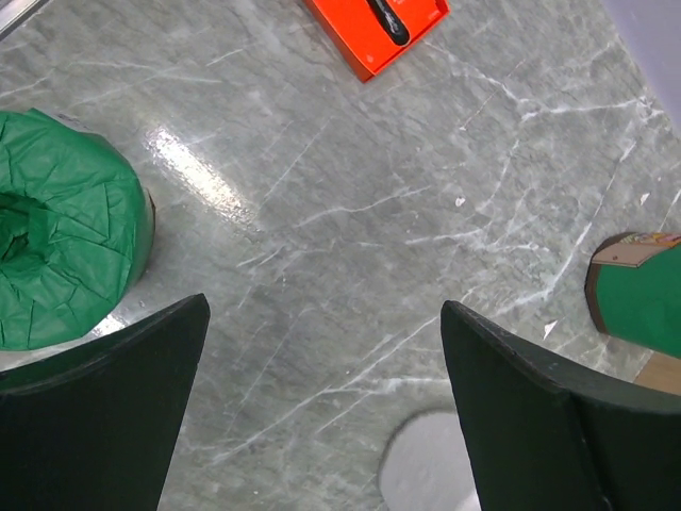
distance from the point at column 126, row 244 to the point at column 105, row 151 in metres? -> 0.048
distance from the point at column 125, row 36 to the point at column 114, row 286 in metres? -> 0.197
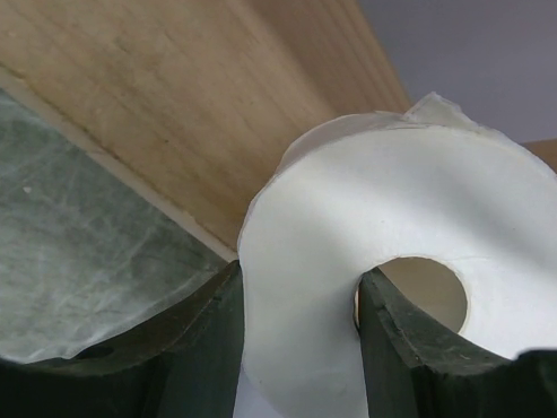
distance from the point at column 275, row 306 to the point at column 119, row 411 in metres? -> 0.082
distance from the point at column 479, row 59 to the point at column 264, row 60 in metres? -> 0.285
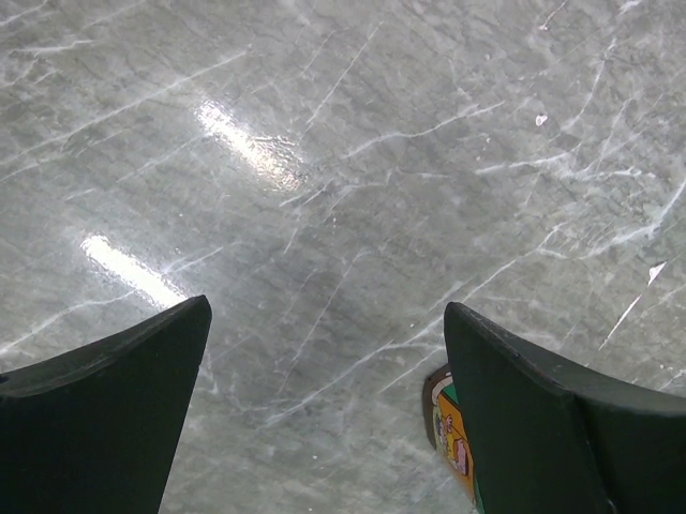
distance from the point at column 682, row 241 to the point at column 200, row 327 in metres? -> 0.420
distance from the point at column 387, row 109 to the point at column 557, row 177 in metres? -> 0.151
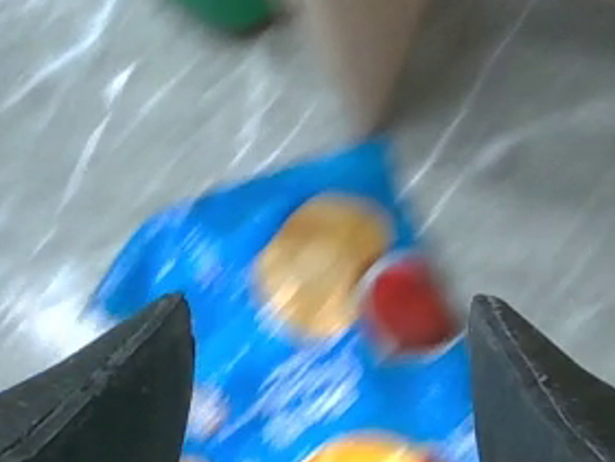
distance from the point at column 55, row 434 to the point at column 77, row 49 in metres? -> 0.500
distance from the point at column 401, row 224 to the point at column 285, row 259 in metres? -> 0.066
